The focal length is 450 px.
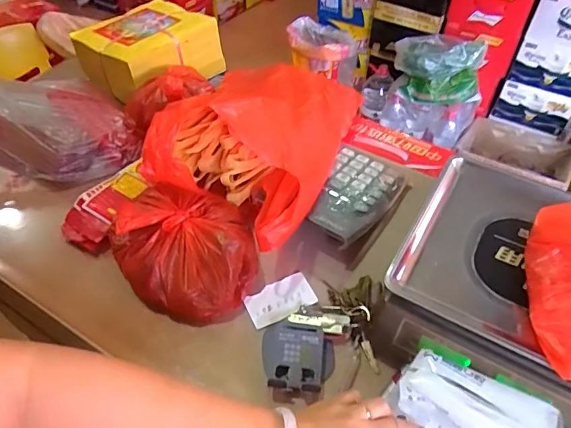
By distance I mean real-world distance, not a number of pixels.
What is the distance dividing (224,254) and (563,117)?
1.632 m

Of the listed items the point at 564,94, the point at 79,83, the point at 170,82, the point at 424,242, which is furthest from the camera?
the point at 564,94

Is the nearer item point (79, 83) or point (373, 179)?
point (373, 179)

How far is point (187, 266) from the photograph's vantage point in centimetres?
54.6

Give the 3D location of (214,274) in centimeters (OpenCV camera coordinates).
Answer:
(-8.6, 7.4, 54.5)

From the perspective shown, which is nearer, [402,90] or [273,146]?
[273,146]

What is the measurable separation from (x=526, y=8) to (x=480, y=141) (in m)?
0.495

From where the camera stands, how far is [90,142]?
69.1 cm

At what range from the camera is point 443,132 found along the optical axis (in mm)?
1711

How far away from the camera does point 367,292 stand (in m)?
0.574

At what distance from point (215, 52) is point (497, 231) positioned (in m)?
0.609

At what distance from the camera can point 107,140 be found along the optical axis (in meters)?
0.706

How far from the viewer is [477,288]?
0.471 metres

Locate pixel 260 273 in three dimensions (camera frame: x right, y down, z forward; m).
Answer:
(-0.032, 0.078, 0.581)

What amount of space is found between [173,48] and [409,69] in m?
1.099

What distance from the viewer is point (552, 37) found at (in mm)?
1514

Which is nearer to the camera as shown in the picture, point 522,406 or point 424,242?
point 522,406

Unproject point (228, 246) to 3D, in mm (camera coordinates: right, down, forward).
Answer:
(-69, 39, 544)

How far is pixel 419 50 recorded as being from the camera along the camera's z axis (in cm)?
159.3

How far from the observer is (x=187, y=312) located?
1.781 feet

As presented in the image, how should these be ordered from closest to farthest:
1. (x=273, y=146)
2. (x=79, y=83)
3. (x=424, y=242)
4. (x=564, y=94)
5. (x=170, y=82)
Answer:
(x=424, y=242)
(x=273, y=146)
(x=170, y=82)
(x=79, y=83)
(x=564, y=94)

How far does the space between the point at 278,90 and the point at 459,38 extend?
122.7 centimetres

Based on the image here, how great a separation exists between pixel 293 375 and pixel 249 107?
352 mm
